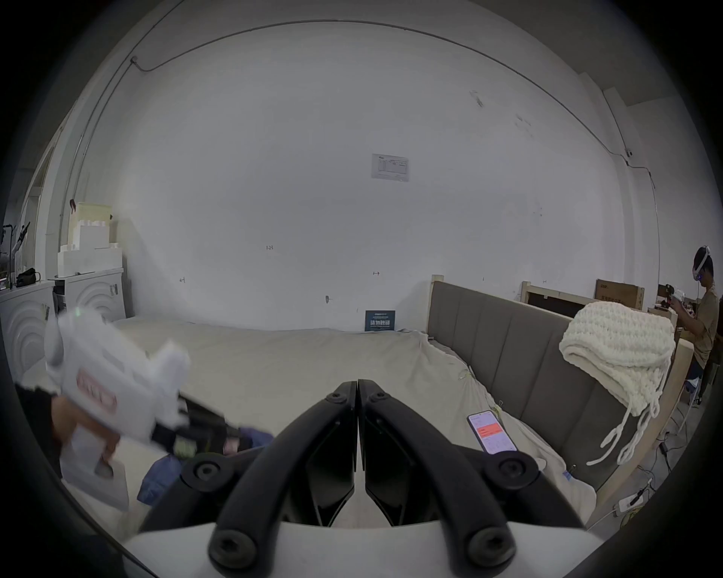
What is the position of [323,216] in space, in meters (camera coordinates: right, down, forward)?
(-0.214, -0.405, 1.128)

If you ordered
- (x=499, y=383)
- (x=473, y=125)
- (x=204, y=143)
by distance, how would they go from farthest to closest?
(x=473, y=125) > (x=204, y=143) > (x=499, y=383)

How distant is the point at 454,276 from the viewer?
126.2 cm

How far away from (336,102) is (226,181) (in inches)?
33.43

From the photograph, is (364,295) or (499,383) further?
(364,295)

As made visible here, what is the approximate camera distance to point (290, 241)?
3.693 ft

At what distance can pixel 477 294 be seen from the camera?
729 millimetres

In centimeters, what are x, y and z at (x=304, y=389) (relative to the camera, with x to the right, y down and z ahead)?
(-18.0, 30.9, 60.3)

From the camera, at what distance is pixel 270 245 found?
111.6 centimetres

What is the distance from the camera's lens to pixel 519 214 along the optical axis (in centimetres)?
124.9

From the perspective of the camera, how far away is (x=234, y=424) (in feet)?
1.32

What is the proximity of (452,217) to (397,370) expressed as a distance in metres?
0.98

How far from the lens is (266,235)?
3.624ft

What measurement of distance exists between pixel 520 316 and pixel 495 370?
19.0 centimetres

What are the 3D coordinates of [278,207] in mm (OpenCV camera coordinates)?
(-472, -460, 1090)

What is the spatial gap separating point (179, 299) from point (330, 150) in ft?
4.42

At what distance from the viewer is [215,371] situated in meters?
0.61

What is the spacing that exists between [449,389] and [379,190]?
3.459 ft

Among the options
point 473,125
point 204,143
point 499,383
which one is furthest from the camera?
point 473,125

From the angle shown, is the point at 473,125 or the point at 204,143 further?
the point at 473,125

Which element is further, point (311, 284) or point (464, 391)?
point (311, 284)

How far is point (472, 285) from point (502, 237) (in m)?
0.43

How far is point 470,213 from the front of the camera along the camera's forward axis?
3.981 feet
